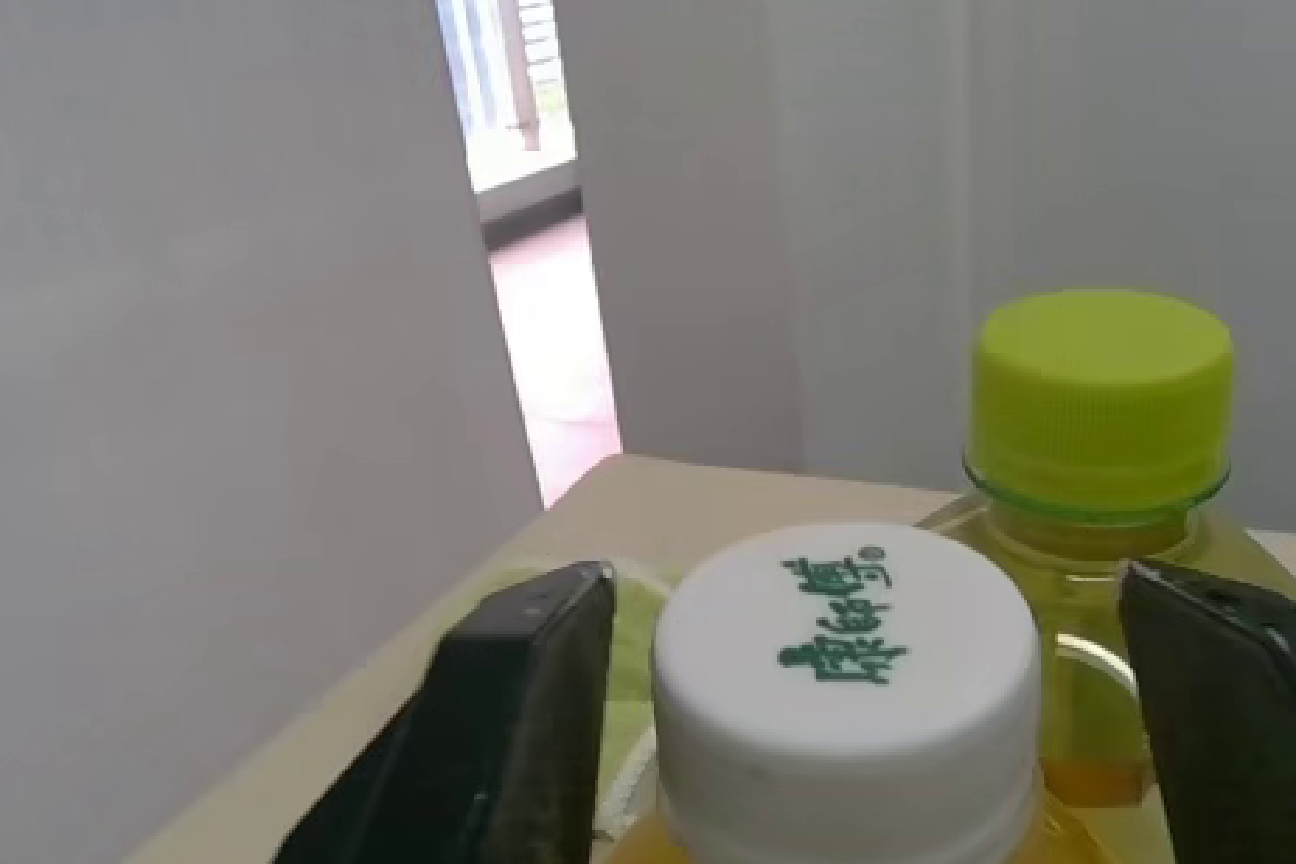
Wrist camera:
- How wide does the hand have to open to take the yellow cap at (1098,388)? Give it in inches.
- 1.0 in
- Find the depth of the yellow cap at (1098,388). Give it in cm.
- 10.5 cm
